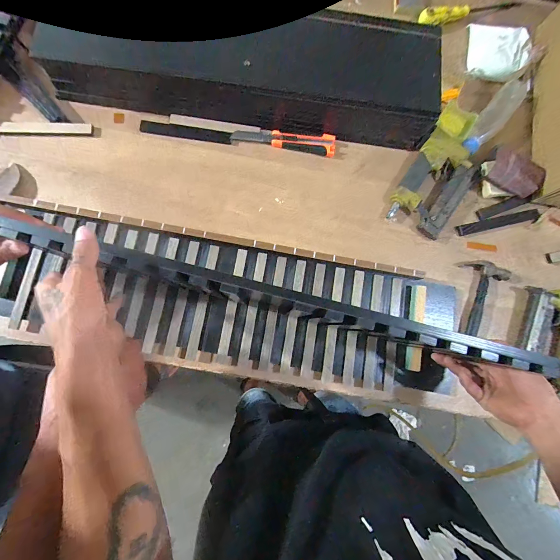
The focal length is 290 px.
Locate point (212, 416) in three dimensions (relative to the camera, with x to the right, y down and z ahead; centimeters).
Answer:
(-30.2, 61.6, 129.8)

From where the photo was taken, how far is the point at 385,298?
1.759ft

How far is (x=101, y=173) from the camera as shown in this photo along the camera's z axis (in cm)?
54.8

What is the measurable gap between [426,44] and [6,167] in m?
0.79

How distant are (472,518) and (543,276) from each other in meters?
0.54

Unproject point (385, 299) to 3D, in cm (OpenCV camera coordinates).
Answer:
(19.6, 3.6, 53.6)

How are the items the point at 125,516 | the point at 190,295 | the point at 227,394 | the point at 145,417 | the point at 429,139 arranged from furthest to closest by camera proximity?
the point at 227,394 → the point at 145,417 → the point at 429,139 → the point at 190,295 → the point at 125,516

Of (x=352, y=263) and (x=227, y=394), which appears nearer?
(x=352, y=263)

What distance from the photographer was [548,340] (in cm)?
54.9

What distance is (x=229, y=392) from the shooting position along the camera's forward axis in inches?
52.83

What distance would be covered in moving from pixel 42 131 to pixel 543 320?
100.4 cm

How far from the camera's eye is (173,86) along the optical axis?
539mm

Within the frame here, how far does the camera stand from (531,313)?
1.799 ft

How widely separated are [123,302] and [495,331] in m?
0.69

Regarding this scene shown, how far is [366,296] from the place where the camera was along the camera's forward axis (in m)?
0.53

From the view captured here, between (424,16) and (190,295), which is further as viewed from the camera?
(424,16)

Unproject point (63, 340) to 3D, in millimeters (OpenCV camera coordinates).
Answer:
(-183, 51, 244)

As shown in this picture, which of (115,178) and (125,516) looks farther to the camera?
(115,178)

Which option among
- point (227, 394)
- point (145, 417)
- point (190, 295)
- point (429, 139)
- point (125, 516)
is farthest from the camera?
point (227, 394)

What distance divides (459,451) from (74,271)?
1.93m

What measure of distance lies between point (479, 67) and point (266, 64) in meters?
0.44

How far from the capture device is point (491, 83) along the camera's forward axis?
58.4 cm

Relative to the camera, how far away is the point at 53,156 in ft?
1.78
